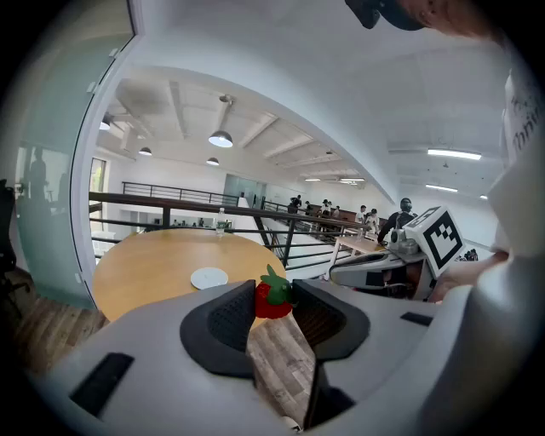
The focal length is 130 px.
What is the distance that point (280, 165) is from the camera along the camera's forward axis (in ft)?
23.173

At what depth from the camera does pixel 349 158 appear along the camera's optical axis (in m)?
2.038

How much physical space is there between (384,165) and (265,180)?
5.771 meters

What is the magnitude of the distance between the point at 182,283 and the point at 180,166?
693.8 centimetres

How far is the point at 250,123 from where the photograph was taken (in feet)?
13.457

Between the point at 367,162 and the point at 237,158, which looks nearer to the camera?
the point at 367,162

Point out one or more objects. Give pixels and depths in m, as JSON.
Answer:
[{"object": "small red strawberry", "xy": [273, 301], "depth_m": 0.089}]

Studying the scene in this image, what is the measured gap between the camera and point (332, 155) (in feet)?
15.668

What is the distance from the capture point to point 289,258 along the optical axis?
5.489 ft

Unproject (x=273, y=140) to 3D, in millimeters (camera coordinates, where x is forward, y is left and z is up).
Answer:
(5142, -57, 3361)

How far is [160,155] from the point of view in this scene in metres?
4.496

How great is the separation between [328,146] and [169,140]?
6827mm

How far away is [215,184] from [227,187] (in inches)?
26.50

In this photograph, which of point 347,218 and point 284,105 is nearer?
point 284,105

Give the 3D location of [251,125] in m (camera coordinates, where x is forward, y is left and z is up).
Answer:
(4.271, 0.794, 3.480)

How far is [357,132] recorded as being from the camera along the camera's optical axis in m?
1.901

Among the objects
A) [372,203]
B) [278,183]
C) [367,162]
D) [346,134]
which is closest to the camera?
[346,134]

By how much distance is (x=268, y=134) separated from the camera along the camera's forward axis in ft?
15.621
